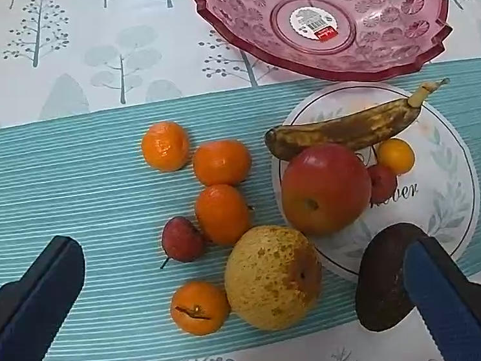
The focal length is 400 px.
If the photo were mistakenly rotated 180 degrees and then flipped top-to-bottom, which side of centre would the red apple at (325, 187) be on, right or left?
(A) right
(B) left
(B) left
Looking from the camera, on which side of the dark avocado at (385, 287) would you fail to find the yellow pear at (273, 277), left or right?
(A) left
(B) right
(B) right
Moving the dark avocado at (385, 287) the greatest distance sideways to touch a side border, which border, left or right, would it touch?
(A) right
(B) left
(B) left
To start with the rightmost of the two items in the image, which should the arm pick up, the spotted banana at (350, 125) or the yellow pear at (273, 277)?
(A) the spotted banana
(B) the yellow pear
(A) the spotted banana
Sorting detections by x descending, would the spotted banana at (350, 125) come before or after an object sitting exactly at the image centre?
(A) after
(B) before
(B) before
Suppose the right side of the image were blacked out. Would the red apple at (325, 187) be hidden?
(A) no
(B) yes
(B) yes
